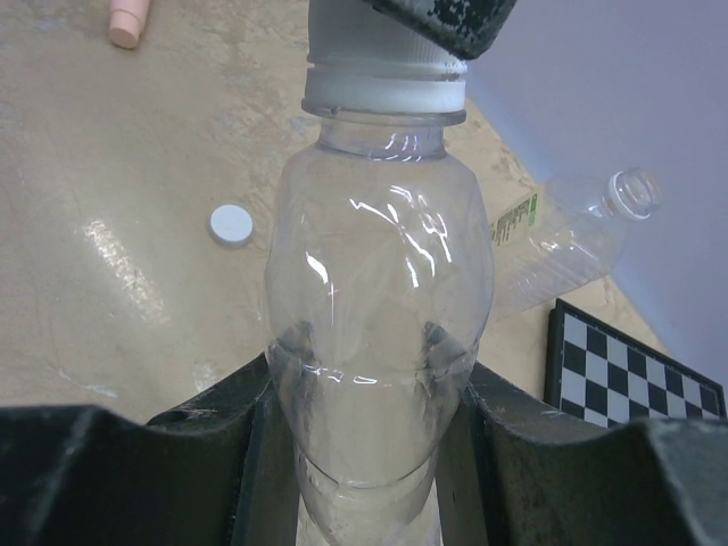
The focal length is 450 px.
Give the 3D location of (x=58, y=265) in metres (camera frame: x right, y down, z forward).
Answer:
(-0.251, -0.011, 0.353)

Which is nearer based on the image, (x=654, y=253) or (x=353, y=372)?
(x=353, y=372)

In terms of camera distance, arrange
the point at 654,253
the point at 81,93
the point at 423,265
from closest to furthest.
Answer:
the point at 423,265
the point at 81,93
the point at 654,253

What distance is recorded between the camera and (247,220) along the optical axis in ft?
1.393

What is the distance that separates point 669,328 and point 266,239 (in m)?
0.591

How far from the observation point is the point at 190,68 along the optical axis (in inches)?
18.50

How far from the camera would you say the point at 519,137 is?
655 millimetres

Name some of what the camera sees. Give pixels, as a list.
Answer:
- small clear plastic bottle [378,296]

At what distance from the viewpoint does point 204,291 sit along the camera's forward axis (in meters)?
0.394

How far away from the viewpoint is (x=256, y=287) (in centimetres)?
41.6

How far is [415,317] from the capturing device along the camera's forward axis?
0.312 ft

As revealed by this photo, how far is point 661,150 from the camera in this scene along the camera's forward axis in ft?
1.808

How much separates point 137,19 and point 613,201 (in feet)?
1.546

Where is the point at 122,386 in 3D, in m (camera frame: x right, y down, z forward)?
(-0.193, 0.082, 0.342)

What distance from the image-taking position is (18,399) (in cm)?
31.2

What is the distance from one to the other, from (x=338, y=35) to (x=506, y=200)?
0.563 metres

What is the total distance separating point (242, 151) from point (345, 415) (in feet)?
1.361

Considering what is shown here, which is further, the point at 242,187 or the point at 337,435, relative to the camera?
the point at 242,187
